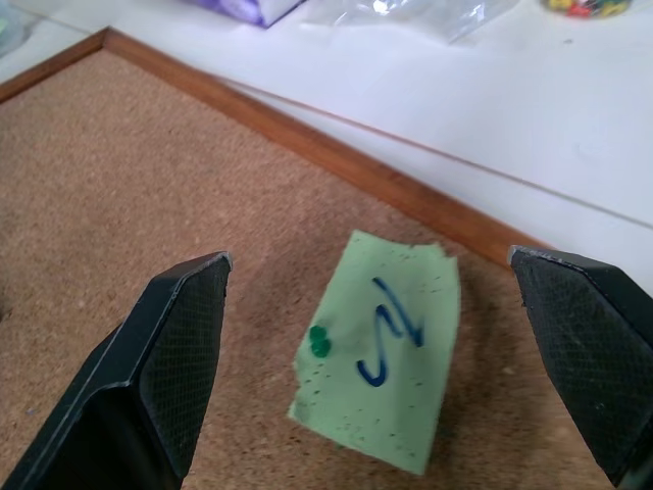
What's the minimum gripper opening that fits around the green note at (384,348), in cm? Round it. 5 centimetres
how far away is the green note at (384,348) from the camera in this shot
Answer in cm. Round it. 14 centimetres
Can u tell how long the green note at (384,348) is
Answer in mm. 80 millimetres
